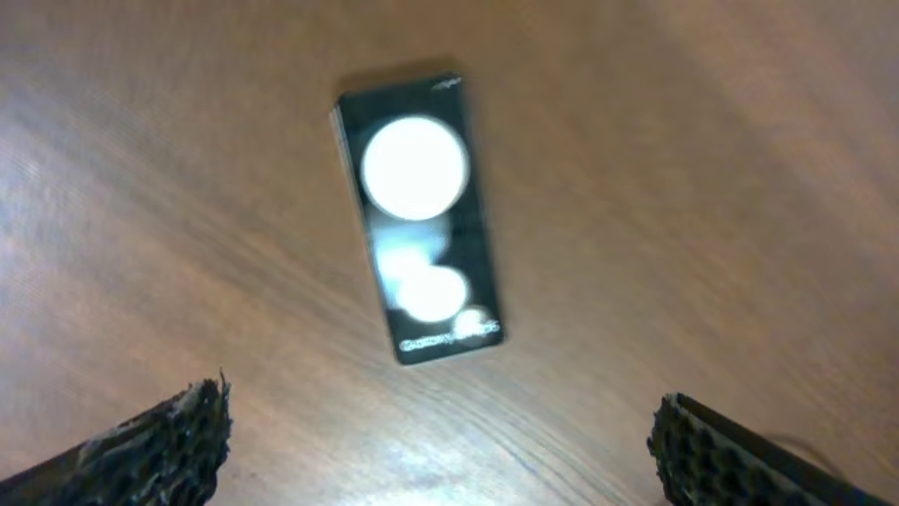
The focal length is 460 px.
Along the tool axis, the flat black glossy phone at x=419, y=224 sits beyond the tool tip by 18 centimetres.
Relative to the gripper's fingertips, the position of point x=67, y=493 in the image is lower.
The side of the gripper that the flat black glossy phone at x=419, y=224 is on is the left.
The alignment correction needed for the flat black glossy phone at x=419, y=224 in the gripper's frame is 2 centimetres left and 3 centimetres down.
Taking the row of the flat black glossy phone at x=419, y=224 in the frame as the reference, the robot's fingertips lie below it.
